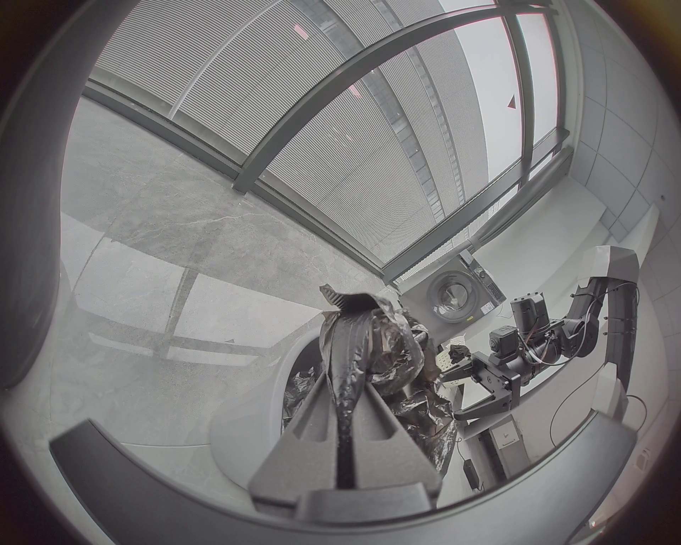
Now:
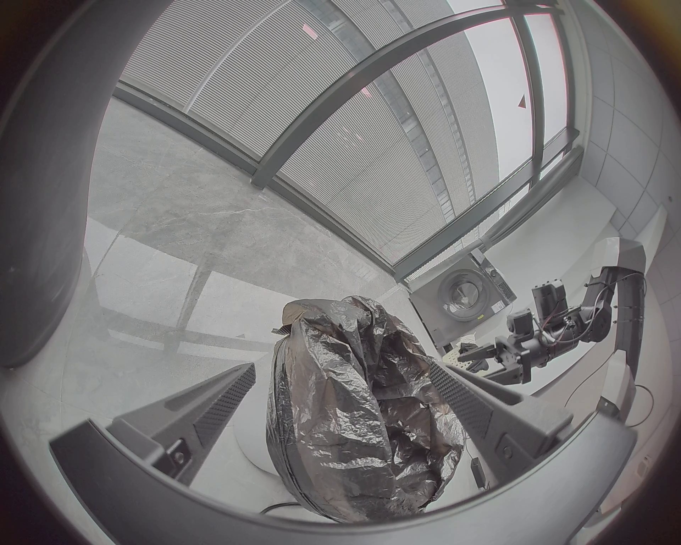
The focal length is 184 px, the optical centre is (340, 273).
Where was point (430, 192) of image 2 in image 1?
[420, 193]
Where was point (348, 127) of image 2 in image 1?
[334, 127]
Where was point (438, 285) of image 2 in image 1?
[427, 286]
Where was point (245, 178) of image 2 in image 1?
[227, 183]
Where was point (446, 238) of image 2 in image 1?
[435, 239]
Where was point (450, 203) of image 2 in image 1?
[440, 204]
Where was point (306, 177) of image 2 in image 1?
[290, 180]
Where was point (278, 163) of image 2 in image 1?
[261, 165]
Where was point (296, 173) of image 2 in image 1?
[281, 175]
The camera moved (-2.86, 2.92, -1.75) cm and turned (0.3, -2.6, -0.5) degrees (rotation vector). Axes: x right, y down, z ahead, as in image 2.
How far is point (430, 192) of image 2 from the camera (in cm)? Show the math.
Same point in image 1: (420, 193)
Lens distortion: too large to triangulate
Depth by eye ~ 115.1 cm
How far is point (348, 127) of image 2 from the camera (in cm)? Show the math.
Same point in image 1: (334, 127)
Lens distortion: too large to triangulate
Depth by eye ~ 71.3 cm
